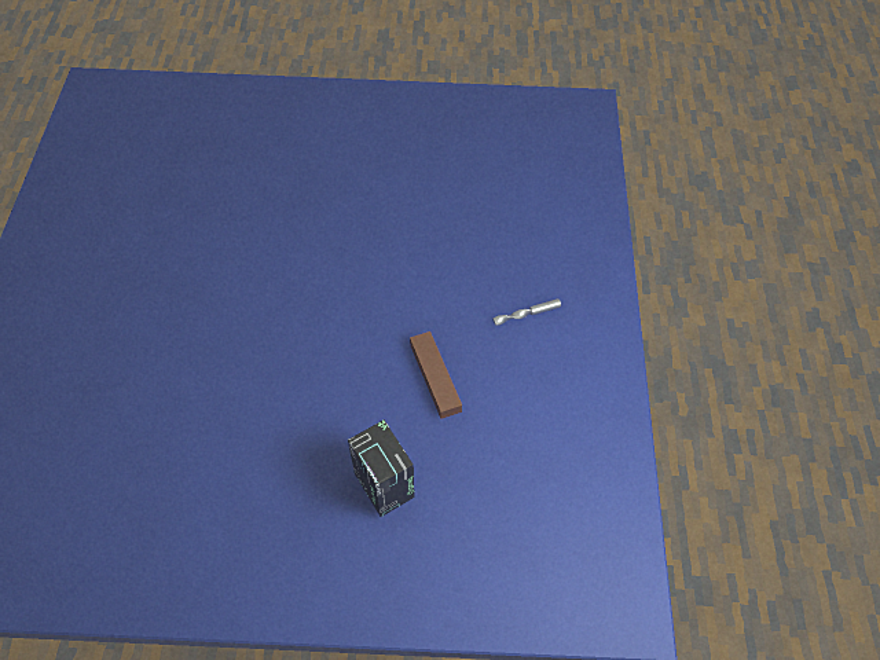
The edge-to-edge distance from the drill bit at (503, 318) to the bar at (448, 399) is 2.9 inches.
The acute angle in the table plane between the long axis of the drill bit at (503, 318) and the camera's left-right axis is 19 degrees.
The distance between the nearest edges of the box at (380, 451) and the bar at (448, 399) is 2.7 inches.
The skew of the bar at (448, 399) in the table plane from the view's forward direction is 22 degrees.
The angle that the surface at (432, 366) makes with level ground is 1 degree.
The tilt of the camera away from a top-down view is 31 degrees.
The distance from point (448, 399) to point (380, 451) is 5.2 inches.
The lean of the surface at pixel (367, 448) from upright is 90 degrees.
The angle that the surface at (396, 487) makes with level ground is 90 degrees.
